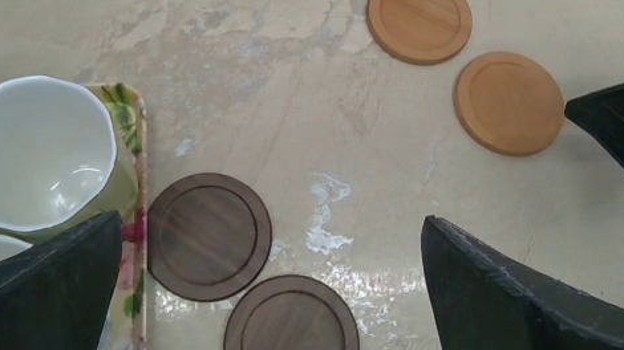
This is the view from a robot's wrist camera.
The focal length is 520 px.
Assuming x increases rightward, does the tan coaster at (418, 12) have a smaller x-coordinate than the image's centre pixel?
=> no
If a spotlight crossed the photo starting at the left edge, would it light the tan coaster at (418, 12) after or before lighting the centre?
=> after
